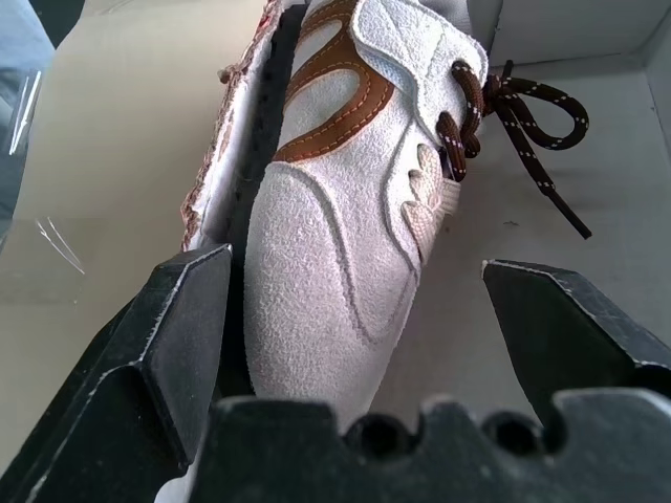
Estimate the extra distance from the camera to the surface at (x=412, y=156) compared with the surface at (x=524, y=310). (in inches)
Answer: 0.8 inches
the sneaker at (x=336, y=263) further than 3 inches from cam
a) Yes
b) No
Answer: a) Yes
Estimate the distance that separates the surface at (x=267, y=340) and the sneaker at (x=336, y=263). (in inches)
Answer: 0.9 inches
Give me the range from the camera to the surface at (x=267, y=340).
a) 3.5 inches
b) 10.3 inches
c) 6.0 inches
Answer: a) 3.5 inches
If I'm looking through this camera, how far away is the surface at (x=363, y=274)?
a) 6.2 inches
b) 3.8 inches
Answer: b) 3.8 inches
